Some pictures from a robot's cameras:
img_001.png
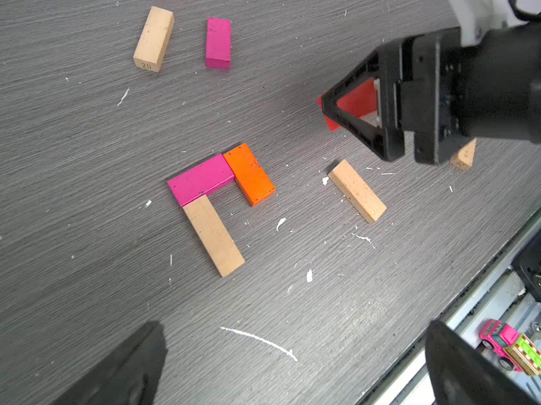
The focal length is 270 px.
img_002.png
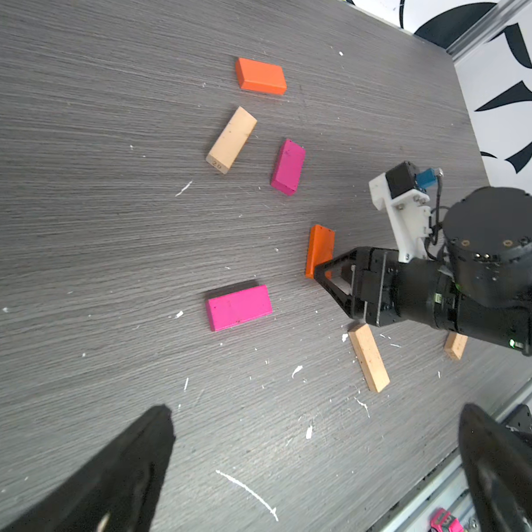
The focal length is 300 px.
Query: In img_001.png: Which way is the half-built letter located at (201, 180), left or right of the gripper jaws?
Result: left
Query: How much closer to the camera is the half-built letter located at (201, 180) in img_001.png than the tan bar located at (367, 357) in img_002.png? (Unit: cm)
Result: 8.8 centimetres
